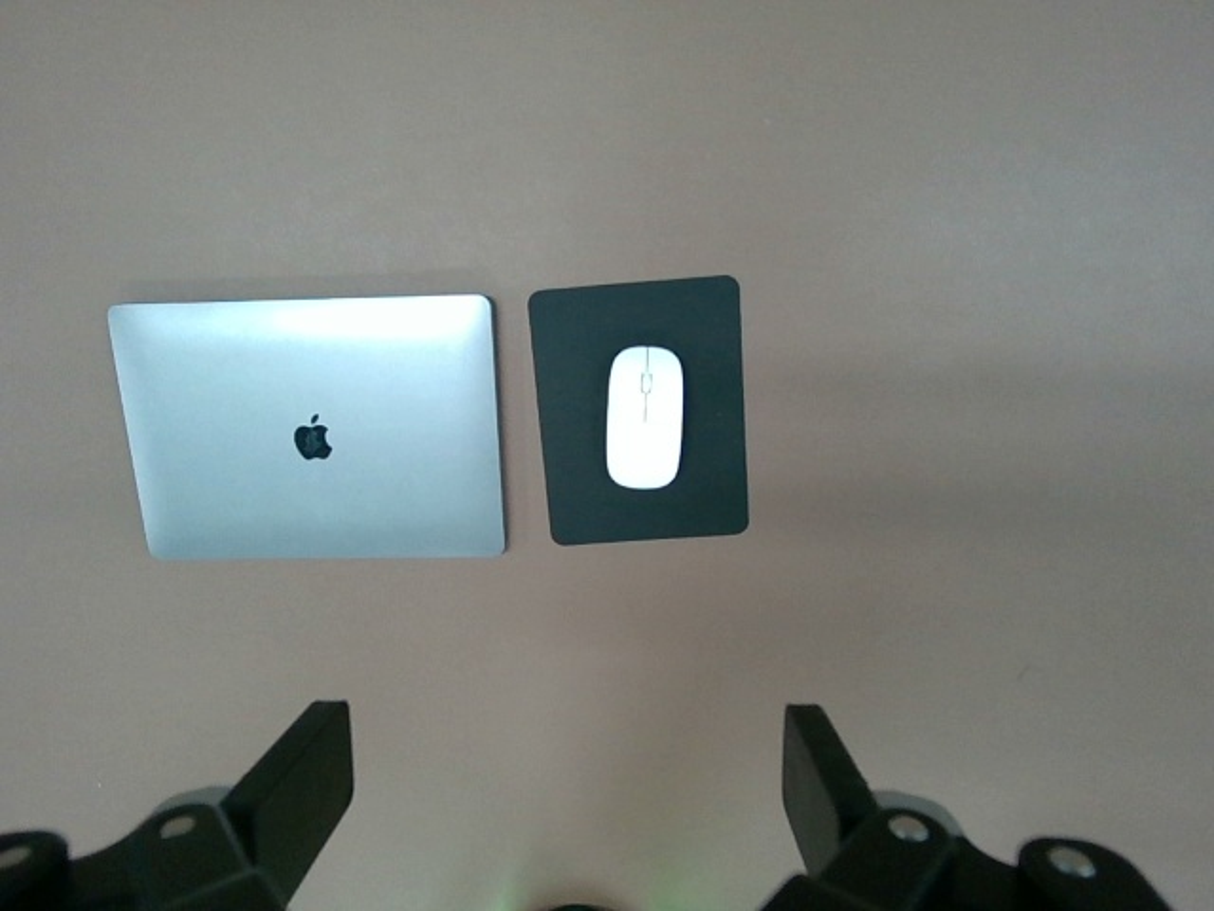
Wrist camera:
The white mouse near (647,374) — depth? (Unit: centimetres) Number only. 56.1
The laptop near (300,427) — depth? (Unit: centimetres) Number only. 58.9
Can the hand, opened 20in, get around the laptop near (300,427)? yes
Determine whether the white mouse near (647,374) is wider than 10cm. no
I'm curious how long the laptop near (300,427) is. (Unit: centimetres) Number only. 30.5
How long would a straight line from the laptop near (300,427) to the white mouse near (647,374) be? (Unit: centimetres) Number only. 28.1
